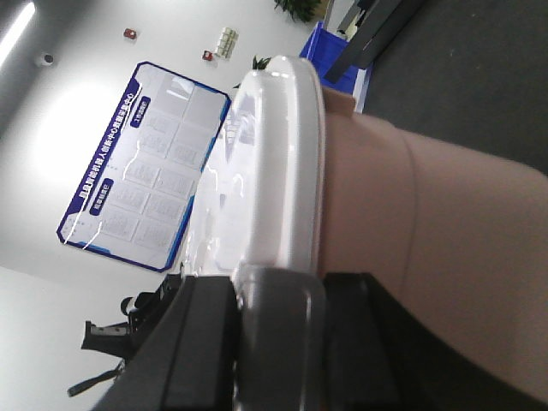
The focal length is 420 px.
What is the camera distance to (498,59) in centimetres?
50.8

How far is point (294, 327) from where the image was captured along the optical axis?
0.09 metres

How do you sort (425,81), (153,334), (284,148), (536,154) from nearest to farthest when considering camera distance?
(153,334) < (284,148) < (536,154) < (425,81)

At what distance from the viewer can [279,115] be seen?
4.70 inches

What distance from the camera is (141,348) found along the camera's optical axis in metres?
0.08

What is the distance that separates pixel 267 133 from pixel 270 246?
3.2 centimetres

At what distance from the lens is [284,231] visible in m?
0.10

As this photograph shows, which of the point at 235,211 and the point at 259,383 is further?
the point at 235,211

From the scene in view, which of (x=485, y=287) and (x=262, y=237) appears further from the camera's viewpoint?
(x=485, y=287)

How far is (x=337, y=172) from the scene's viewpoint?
4.84 inches

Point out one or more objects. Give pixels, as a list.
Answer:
- blue plastic bin (330, 51)
- blue-bordered notice board (145, 171)

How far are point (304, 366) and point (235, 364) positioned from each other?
0.049 ft

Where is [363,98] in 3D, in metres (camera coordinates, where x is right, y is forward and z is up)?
(0.205, 0.970, 0.214)

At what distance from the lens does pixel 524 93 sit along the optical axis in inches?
17.41

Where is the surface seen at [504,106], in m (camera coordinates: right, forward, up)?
(0.253, 0.467, 0.093)

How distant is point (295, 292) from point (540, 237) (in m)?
0.10

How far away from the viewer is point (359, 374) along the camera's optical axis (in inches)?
2.84

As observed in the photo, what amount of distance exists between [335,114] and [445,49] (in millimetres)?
621
